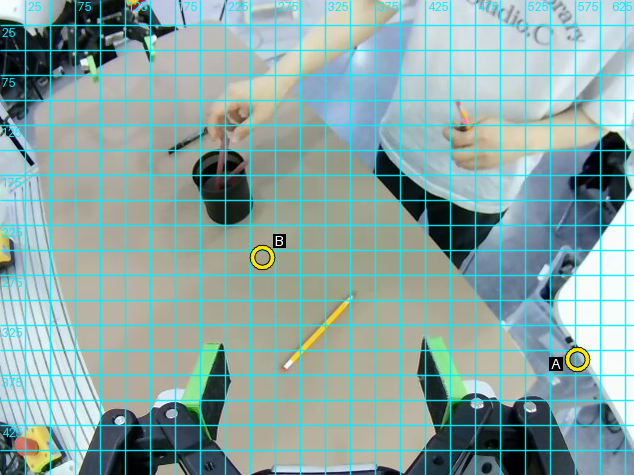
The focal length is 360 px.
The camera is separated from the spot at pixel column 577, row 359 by 124 centimeters.
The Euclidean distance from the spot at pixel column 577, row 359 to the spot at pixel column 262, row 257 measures 150 centimeters.
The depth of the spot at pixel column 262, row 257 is 57 centimeters.
